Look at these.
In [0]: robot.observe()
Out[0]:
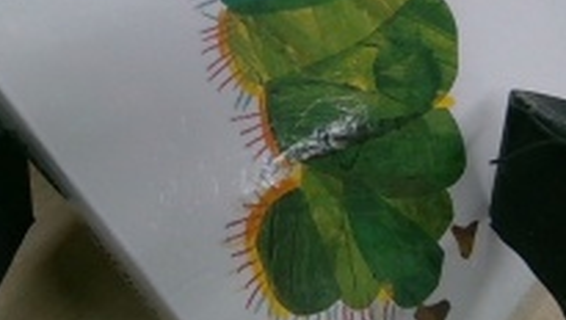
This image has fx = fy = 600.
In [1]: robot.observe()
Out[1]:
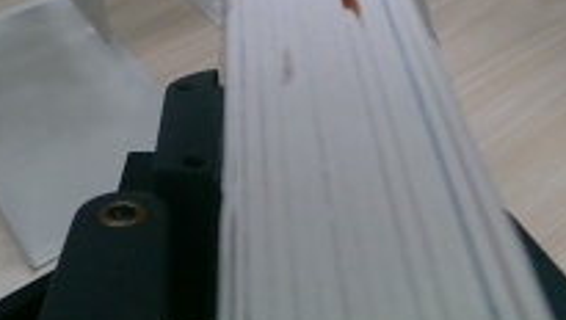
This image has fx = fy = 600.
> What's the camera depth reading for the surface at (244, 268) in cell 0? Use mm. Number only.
84
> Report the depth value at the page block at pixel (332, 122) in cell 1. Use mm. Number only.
74
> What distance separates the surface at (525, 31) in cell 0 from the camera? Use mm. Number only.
104
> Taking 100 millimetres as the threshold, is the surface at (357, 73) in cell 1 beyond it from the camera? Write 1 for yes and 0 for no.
0
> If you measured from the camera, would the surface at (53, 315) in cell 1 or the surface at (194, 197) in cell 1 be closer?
surface at (53, 315) in cell 1
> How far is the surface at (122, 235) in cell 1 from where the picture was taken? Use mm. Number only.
77
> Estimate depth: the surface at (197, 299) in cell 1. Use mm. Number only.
90
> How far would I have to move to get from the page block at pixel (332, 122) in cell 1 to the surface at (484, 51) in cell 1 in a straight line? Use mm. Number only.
256
